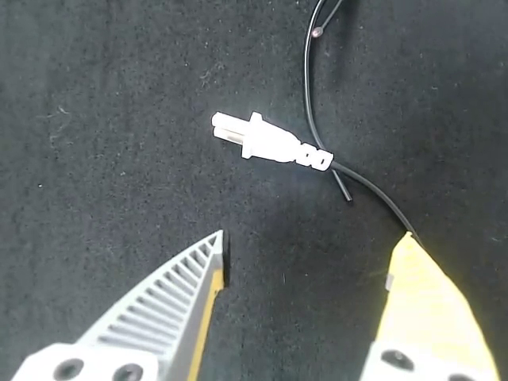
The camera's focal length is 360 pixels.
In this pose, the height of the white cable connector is 2.0 cm.
